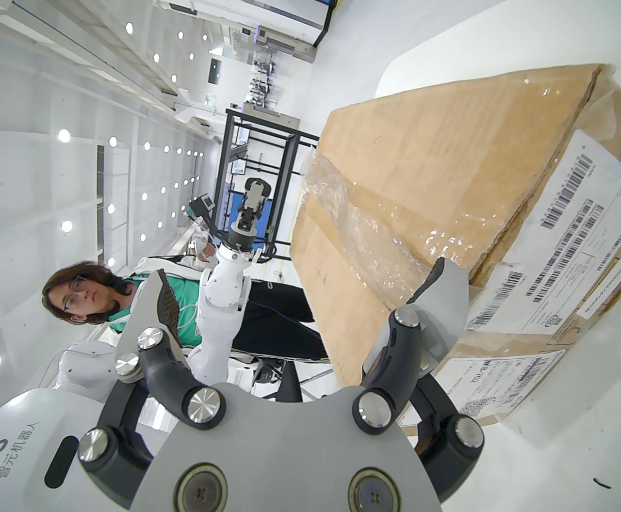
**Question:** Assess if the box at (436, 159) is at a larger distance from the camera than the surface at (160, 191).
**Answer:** No

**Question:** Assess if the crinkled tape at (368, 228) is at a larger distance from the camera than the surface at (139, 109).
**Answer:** No

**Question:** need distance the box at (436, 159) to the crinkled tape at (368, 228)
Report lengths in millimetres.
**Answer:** 71 millimetres

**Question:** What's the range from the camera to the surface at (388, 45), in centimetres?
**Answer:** 182.8 centimetres

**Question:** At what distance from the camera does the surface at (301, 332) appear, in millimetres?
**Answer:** 1023 millimetres

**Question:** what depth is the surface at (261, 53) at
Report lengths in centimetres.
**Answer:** 445.8 centimetres

